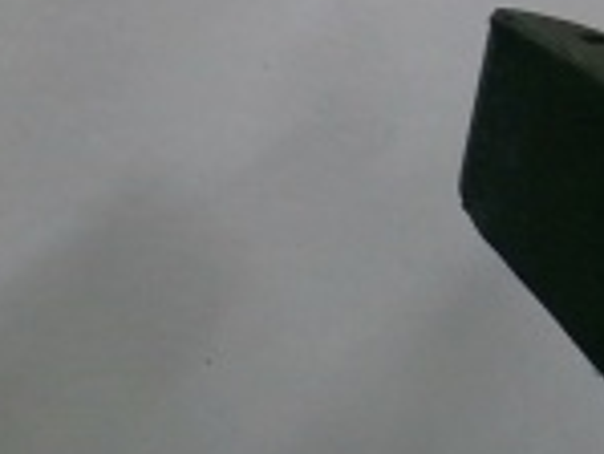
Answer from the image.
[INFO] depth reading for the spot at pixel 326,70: 6.0 inches
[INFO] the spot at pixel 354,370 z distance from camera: 5.4 inches
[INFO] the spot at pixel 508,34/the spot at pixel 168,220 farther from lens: The spot at pixel 168,220
